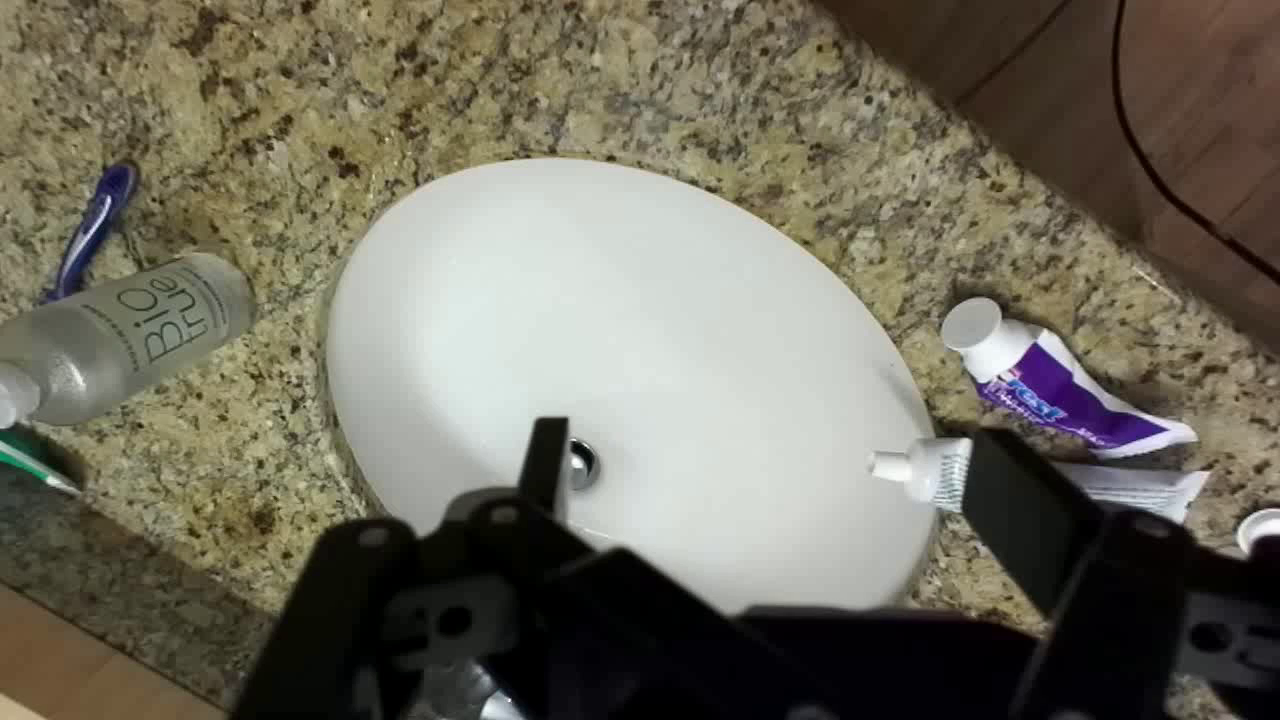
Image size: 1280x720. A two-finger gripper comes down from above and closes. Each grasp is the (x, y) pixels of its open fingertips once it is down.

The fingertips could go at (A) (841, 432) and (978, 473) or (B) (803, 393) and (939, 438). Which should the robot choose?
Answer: A

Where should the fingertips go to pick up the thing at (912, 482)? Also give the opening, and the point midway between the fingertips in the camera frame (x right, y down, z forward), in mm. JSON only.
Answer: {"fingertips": [[897, 493], [917, 413]], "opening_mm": 51, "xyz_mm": [147, 50, 404]}

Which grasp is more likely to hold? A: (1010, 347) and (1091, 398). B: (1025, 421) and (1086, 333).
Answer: B

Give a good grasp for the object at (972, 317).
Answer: [[1014, 417], [1092, 341]]

